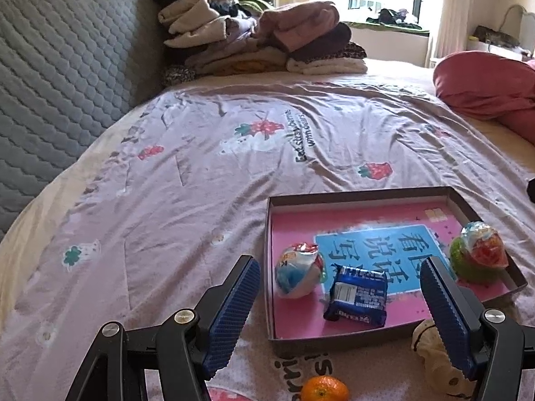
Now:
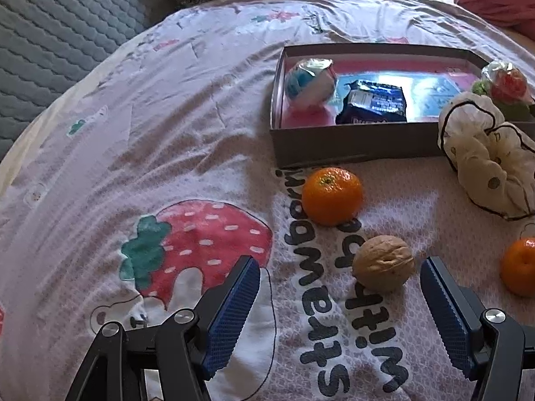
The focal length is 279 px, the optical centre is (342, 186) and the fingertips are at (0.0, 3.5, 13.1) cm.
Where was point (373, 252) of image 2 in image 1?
out of view
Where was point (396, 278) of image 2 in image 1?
out of view
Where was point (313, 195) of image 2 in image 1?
out of view
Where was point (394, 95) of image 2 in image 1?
[376, 286]
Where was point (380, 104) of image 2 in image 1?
[363, 299]
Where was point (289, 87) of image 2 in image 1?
[280, 284]
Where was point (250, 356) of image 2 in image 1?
out of view
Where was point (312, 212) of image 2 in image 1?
out of view
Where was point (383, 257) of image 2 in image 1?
out of view
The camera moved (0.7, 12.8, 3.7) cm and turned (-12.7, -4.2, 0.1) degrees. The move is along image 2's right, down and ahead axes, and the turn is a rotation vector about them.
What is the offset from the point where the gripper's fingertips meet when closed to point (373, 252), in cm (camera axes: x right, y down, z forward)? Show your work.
In image 1: out of view, so can't triangulate
Estimated depth ~ 14.8 cm
Right of the camera = (x - centre x) * depth / focal length = (373 - 342) * 14.8 / 279 = 1.6 cm
Down from the camera = (y - centre y) * depth / focal length = (252 - 186) * 14.8 / 279 = 3.5 cm
From the fingertips = (right, down, depth) - fingertips = (1.6, 3.5, 14.8) - (0.0, 3.5, 13.1) = (1.6, 0.0, 1.7) cm
Between the fingers? no
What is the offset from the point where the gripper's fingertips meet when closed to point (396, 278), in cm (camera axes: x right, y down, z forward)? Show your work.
In image 1: out of view, so can't triangulate
Estimated depth ~ 14.5 cm
Right of the camera ~ 2.9 cm
Down from the camera ~ 5.0 cm
From the fingertips = (right, down, depth) - fingertips = (2.9, 5.0, 14.5) - (0.0, 3.5, 13.1) = (2.9, 1.5, 1.4) cm
Between the fingers? no
